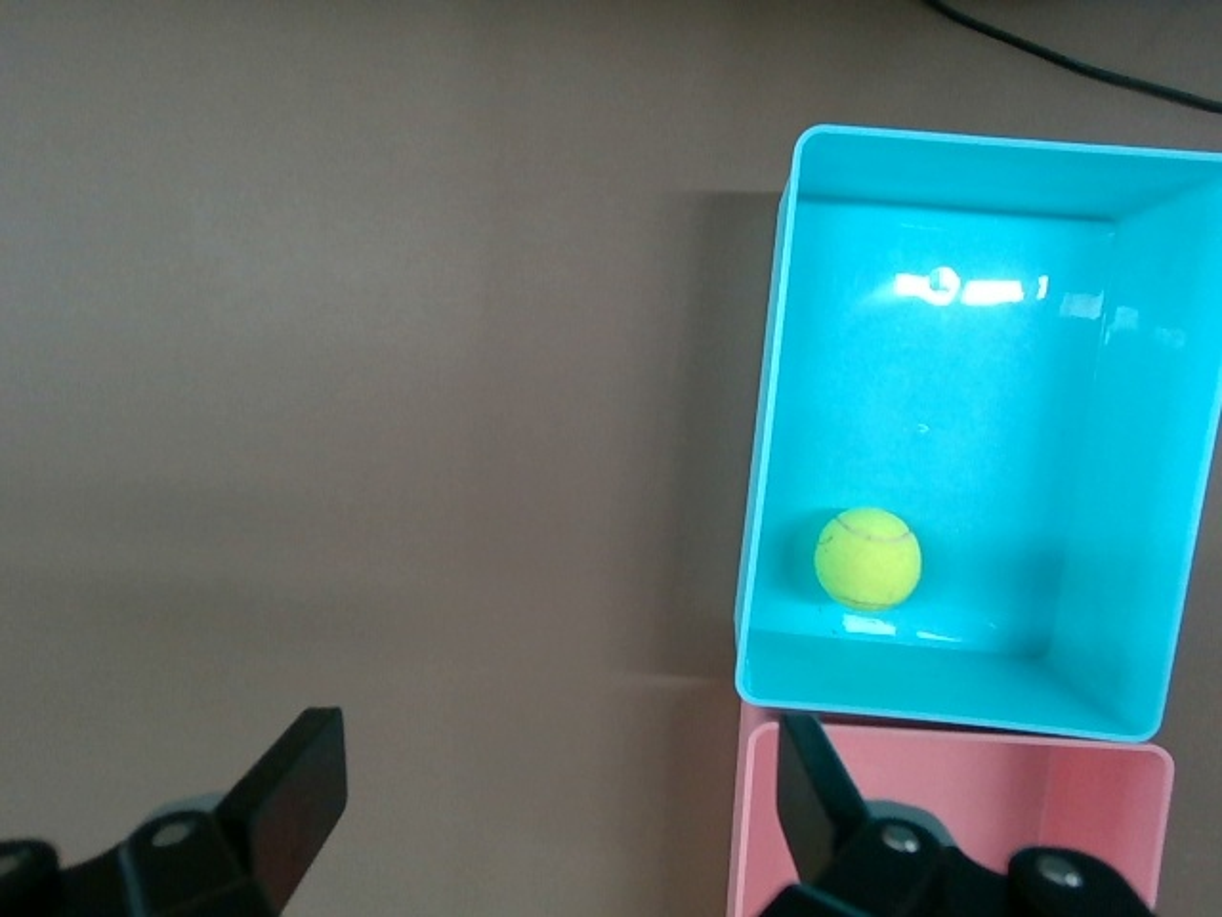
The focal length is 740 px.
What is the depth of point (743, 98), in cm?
47.2
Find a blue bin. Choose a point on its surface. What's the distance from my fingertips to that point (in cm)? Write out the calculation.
Where the fingertips would meet: at (567, 730), depth ≈ 16.4 cm
Blue bin: at (995, 339), depth ≈ 48.2 cm
Ahead = object depth − fingertip depth = 48.2 − 16.4 = 31.8 cm
Right of the fingertips ≈ 26.0 cm
Down from the fingertips ≈ -14.0 cm
Distance = √(ahead² + right² + down²) = √(31.8² + 26.0² + (-14.0)²) = 43.4 cm
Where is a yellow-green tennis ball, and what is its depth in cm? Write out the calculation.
Position in the image: (867, 554)
Edges: (814, 559), (921, 559)
Size in the image = 921 − 814 = 107 px
Actual size ≈ 6.4 cm
Depth = focal length × actual size / size in the image = 740 × 6.4 / 107 = 44.3 cm
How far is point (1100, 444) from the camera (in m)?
0.476
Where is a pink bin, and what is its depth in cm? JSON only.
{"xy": [1007, 793], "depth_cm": 51.7}
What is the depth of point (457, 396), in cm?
50.5
